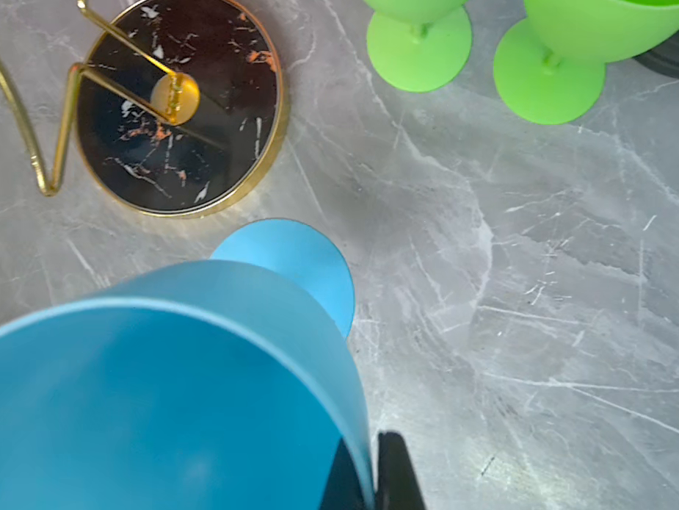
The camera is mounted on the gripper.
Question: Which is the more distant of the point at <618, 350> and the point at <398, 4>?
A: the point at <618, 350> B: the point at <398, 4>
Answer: A

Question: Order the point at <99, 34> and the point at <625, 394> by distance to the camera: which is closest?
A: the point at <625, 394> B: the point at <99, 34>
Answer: A

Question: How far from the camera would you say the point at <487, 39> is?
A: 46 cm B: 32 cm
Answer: B

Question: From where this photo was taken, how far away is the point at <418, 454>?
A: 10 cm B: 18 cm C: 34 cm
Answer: C

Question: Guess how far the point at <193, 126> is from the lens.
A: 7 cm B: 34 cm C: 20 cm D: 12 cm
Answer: B

